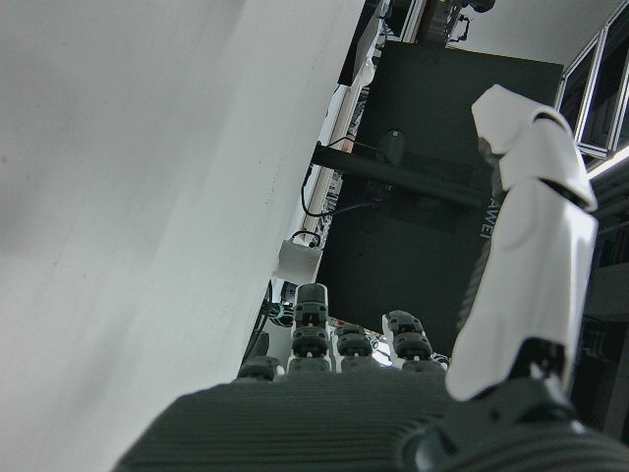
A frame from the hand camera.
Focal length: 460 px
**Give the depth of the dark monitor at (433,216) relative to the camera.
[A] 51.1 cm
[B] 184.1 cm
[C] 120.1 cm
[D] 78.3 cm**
[D]

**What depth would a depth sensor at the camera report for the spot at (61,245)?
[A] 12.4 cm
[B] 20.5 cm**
[B]

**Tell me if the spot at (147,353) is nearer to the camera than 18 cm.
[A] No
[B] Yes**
[A]

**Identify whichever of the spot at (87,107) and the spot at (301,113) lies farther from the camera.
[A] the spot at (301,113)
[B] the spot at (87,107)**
[A]

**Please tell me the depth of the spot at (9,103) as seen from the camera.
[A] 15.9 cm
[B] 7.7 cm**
[A]

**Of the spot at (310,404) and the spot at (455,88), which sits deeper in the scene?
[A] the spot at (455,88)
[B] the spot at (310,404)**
[A]

